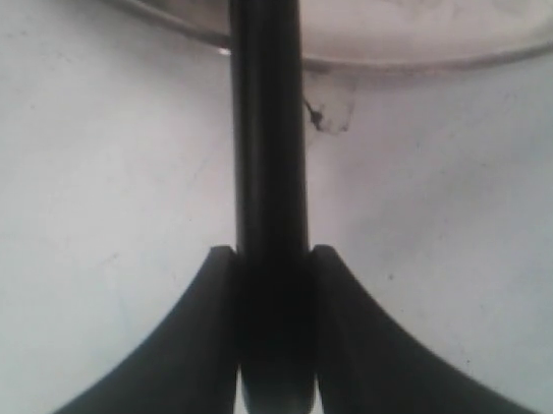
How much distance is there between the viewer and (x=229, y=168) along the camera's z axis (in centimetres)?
13.1

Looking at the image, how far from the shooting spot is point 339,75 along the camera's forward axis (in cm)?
12.2

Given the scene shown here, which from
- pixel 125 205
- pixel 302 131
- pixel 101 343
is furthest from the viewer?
pixel 101 343

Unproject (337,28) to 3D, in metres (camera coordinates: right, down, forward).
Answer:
(0.014, -0.041, 0.114)

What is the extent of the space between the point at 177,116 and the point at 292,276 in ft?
0.160

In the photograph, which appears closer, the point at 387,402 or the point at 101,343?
the point at 387,402

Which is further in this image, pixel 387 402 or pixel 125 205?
pixel 125 205

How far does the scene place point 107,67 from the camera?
116mm

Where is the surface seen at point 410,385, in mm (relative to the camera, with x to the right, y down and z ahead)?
(18, 24, 69)

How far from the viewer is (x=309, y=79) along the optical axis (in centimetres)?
12.2

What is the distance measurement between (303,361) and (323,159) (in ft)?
0.168

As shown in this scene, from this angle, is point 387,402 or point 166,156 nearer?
point 387,402

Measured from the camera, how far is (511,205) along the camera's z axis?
145 millimetres

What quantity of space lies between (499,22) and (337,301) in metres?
0.073

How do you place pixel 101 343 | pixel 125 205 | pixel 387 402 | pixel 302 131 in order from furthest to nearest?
pixel 101 343
pixel 125 205
pixel 302 131
pixel 387 402

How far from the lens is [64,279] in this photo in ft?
0.466

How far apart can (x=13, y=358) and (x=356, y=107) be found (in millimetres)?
125

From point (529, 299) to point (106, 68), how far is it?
141mm

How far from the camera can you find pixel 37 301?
0.475 ft

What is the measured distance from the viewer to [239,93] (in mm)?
105

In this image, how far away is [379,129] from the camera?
130 millimetres

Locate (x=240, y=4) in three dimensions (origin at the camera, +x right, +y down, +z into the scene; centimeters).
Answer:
(-0.7, -4.2, 10.1)

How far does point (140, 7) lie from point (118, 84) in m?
0.019
